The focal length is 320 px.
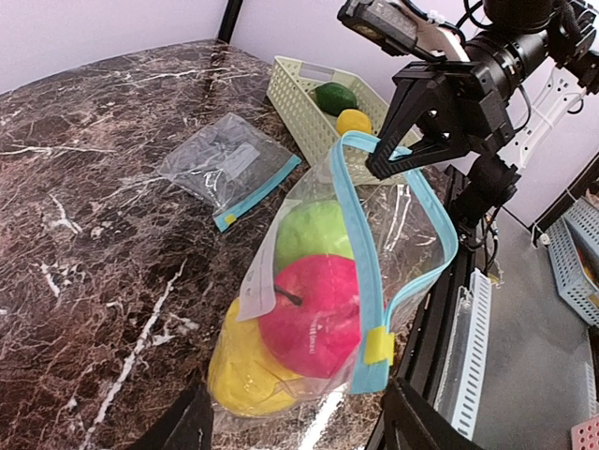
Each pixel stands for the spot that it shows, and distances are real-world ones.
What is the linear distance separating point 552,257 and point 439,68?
2.304ft

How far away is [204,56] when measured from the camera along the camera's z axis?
647 millimetres

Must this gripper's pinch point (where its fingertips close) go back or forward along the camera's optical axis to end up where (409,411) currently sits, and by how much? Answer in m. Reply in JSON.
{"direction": "back", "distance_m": 0.023}

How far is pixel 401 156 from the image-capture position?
0.233 m

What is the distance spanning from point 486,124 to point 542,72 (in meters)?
0.580

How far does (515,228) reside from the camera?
65.1 centimetres

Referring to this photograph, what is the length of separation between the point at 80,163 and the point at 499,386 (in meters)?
0.602

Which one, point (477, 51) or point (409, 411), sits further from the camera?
point (477, 51)

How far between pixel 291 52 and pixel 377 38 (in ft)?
2.223

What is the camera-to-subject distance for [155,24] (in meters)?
0.599

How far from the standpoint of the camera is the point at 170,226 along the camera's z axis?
0.323 m

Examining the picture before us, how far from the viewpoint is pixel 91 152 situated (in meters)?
0.347

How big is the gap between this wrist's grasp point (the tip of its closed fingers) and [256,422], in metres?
0.172

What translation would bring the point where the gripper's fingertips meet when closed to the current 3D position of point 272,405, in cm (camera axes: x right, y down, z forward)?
(-1.5, 6.3, 9.6)

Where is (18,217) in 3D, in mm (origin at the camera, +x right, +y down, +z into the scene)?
(-286, -9, 252)

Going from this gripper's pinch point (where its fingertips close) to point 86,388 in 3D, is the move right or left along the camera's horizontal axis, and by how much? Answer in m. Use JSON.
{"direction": "left", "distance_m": 0.161}

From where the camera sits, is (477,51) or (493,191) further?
(493,191)

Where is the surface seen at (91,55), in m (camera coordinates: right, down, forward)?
(-0.408, -0.347, 0.503)

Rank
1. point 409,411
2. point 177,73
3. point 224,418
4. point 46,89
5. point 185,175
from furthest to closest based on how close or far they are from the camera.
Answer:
point 177,73 > point 46,89 > point 185,175 > point 224,418 > point 409,411

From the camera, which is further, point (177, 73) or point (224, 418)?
point (177, 73)

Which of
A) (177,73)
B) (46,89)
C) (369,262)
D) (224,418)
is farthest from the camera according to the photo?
(177,73)

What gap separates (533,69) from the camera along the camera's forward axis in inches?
7.72

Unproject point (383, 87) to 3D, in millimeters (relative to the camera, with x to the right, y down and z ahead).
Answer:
(225, -339, 716)

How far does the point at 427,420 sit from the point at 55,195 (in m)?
0.378

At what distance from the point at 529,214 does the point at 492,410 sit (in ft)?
1.926

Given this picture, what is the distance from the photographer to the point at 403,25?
0.177 m

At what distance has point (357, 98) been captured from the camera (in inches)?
25.49
